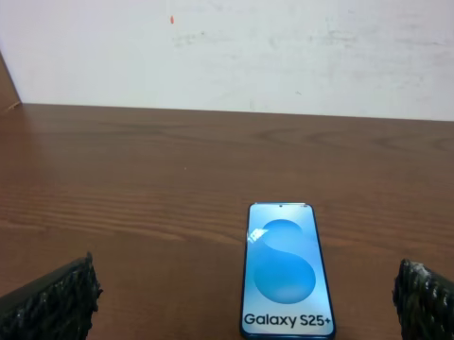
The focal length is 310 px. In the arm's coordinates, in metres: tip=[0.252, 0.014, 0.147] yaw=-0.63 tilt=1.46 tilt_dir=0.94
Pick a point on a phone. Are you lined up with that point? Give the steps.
Phone: pixel (286, 302)
Spot straight below the gripper: below the picture
Offset right in the picture ≈ 0.030 m
Offset up in the picture ≈ 0.093 m
Picture right, in the arm's axes = (cos(yaw), sin(yaw)) = (cos(-0.63), sin(-0.63)) = (0.808, -0.589)
Picture up, in the arm's axes = (-sin(yaw), cos(yaw)) = (0.589, 0.808)
Move = offset right × picture right + offset up × picture up = 0.030 × (0.808, -0.589) + 0.093 × (0.589, 0.808) = (0.079, 0.057) m
New position = tip + move = (0.252, 0.014) + (0.079, 0.057) = (0.331, 0.071) m
Distance to move = √(0.079² + 0.057²) = 0.097 m
Lined up (within 0.02 m)? 0.097 ≥ 0.02, so no
